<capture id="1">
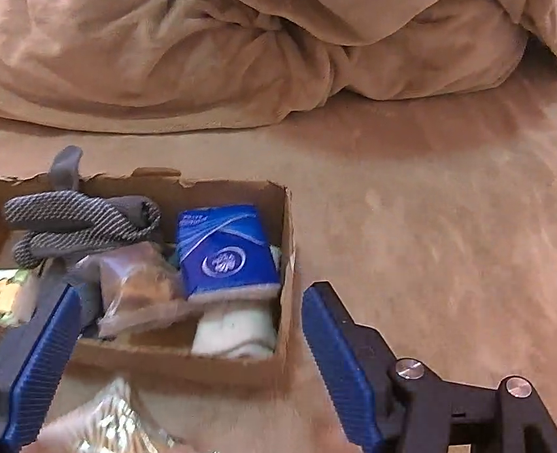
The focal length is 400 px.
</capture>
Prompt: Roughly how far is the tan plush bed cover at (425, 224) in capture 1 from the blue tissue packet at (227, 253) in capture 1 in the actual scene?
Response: Approximately 18 cm

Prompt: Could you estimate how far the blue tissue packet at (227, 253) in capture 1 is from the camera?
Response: Approximately 24 cm

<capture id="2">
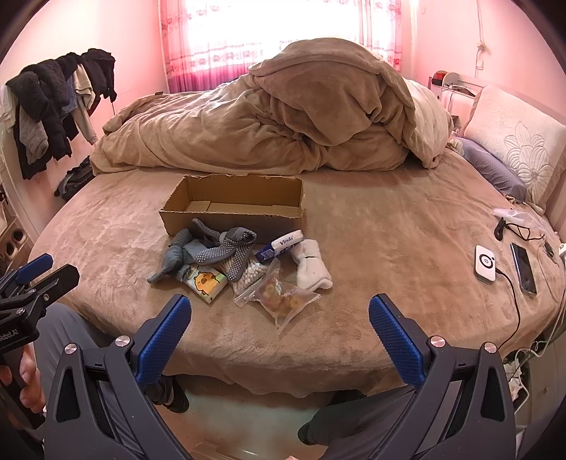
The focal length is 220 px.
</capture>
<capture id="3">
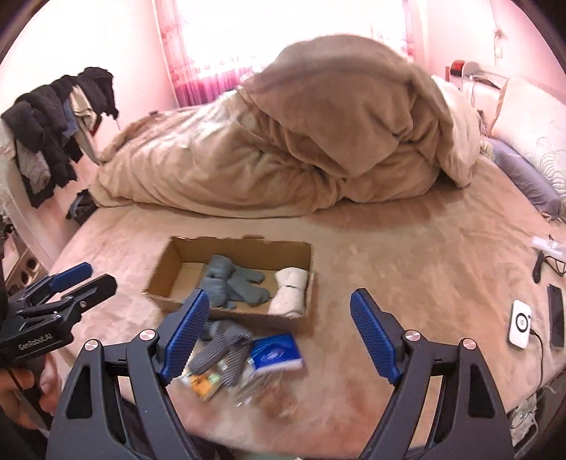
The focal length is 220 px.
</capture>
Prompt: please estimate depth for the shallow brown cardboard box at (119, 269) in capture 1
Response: Approximately 23 cm

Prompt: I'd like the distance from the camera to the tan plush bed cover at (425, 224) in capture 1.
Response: Approximately 33 cm

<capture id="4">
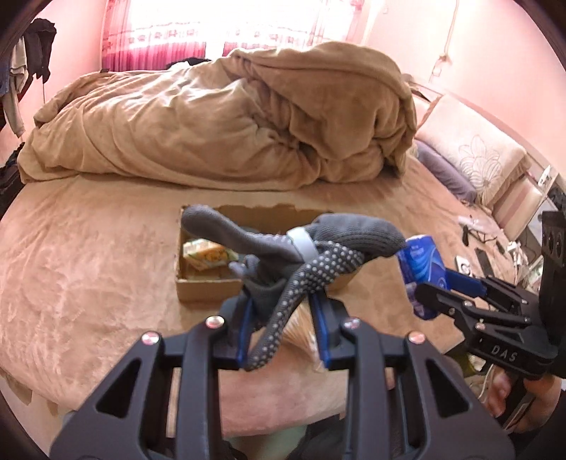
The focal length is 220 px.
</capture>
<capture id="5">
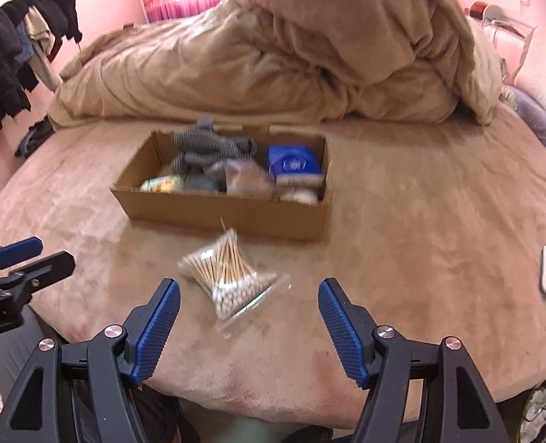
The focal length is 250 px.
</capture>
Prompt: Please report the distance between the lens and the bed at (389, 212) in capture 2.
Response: Approximately 45 cm

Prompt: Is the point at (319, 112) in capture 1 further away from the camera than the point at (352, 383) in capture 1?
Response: Yep

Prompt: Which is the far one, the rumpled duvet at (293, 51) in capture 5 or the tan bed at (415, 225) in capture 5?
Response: The rumpled duvet

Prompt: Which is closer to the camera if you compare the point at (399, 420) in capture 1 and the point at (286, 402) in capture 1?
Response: The point at (399, 420) in capture 1

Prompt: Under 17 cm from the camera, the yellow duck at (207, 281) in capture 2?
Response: Nope

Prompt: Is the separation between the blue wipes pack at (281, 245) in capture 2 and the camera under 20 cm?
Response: Nope

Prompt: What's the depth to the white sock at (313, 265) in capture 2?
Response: Approximately 31 cm

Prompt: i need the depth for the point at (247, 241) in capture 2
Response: Approximately 32 cm

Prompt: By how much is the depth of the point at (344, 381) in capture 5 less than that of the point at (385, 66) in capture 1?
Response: 22 cm

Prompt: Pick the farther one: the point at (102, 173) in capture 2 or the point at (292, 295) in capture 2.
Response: The point at (102, 173) in capture 2

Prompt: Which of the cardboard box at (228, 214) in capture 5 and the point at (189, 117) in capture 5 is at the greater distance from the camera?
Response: The point at (189, 117) in capture 5

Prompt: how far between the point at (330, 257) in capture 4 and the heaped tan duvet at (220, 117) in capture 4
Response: Approximately 38 cm

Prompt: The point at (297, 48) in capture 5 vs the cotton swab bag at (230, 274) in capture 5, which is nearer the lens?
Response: The cotton swab bag at (230, 274) in capture 5

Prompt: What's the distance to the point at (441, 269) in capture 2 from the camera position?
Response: Approximately 32 cm

